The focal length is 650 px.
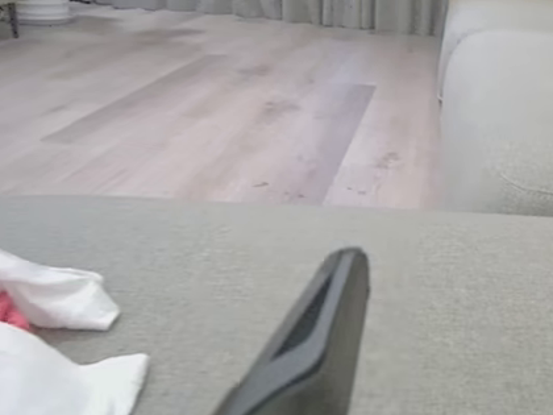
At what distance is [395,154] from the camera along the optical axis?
1731 millimetres

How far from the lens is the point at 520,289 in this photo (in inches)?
13.49

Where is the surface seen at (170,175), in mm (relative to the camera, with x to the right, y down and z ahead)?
(-224, -71, 1599)

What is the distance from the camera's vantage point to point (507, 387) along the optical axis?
0.885 feet

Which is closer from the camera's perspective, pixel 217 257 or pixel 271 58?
pixel 217 257

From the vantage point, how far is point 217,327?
13.20 inches

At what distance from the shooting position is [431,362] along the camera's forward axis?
0.956ft

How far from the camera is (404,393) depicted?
27.5 cm

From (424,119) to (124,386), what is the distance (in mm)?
1876

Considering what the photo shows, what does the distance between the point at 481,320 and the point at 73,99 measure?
2.041 meters

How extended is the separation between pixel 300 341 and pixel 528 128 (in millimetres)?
739

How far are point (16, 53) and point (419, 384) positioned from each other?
2.733 m

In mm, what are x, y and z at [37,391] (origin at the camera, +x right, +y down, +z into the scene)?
(-87, 70, 282)

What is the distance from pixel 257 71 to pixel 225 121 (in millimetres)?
697

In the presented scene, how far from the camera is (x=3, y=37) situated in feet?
10.051

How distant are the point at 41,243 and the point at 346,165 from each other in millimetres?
1246

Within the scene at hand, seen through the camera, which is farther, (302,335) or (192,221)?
(192,221)

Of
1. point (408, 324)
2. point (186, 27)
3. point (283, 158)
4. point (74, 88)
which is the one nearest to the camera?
point (408, 324)

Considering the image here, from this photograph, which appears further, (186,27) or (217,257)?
(186,27)

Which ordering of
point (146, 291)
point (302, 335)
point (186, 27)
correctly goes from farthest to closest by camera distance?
point (186, 27), point (146, 291), point (302, 335)

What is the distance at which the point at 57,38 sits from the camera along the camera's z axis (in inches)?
121.24

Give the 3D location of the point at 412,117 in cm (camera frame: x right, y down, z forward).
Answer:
(42.5, -29.0, 205.7)

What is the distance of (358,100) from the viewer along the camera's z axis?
7.403 ft
